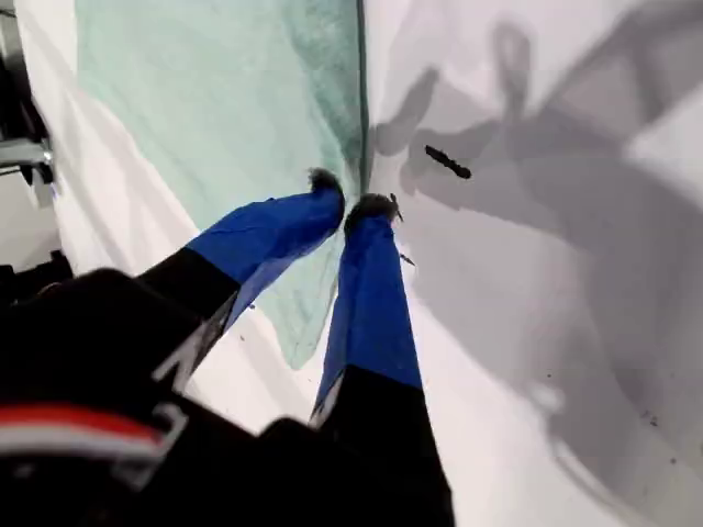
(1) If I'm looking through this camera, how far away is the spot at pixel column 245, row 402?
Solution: Approx. 32.6 centimeters
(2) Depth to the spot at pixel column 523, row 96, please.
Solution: Approx. 12.5 centimeters
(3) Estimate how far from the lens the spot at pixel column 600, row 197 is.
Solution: Approx. 11.9 centimeters
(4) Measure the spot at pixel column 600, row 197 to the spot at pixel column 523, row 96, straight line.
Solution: Approx. 2.9 centimeters
